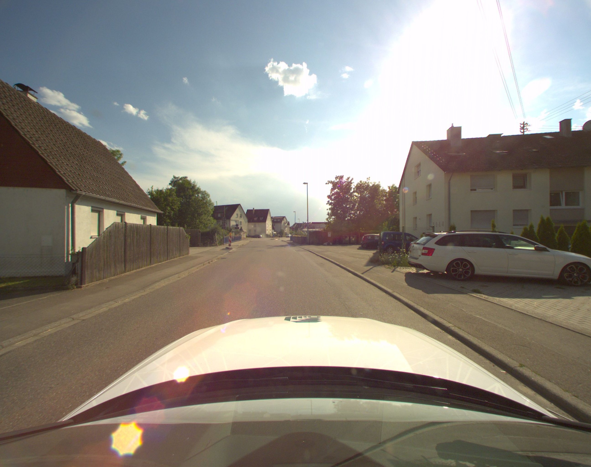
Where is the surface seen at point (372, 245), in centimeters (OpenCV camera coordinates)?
(757, 134, 2295)

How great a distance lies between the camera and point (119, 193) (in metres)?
10.9

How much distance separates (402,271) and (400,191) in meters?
23.8

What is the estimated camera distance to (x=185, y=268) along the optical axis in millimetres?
10298

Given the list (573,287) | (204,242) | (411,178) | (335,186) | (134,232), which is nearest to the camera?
(573,287)

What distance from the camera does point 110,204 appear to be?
29.3ft

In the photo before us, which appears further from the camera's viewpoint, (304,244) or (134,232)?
(304,244)

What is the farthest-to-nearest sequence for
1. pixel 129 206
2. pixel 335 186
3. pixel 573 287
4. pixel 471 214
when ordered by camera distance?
pixel 335 186 → pixel 471 214 → pixel 129 206 → pixel 573 287

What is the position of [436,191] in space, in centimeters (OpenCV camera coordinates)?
(1147, -335, 1852)

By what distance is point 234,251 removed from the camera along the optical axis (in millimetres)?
20623

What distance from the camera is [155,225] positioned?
14323 millimetres

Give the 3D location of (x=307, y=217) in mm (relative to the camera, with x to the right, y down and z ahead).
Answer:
(1050, -1966, 29464)

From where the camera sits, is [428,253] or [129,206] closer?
[428,253]

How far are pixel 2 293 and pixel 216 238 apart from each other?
74.1 feet

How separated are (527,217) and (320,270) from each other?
687 inches

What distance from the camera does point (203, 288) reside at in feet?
22.8

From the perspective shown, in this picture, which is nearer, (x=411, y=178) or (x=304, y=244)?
(x=411, y=178)

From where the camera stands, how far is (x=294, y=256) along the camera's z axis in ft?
50.5

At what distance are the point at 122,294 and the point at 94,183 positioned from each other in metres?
5.78

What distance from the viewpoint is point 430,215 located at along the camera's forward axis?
66.9 feet

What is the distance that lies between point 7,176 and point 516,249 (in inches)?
595

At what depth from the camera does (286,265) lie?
36.8 feet

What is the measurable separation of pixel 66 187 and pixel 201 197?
35319mm
